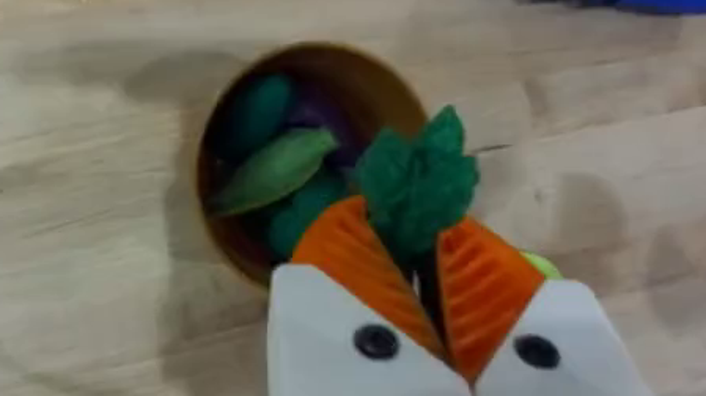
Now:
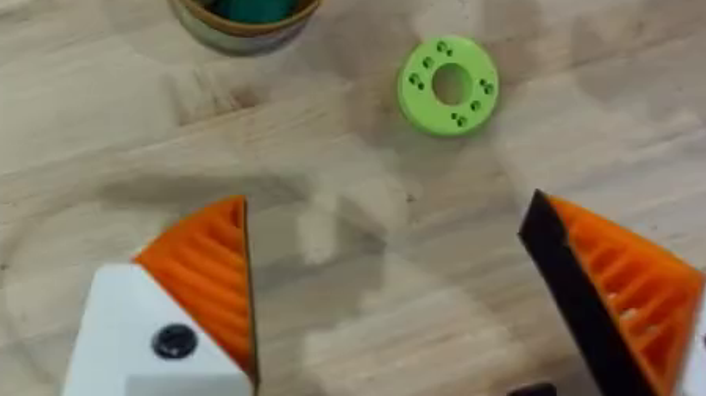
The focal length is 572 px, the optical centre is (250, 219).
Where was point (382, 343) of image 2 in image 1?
out of view
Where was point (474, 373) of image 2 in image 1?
out of view
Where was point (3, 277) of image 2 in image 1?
out of view
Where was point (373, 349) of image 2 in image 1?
out of view
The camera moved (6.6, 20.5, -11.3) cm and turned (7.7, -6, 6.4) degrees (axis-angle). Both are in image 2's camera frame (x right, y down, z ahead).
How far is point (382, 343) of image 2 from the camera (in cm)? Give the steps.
Same point in image 1: out of view, so can't triangulate
Depth by eye ≈ 46.5 cm
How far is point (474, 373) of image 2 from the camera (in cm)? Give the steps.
Same point in image 1: out of view, so can't triangulate
Depth by eye ≈ 47.5 cm
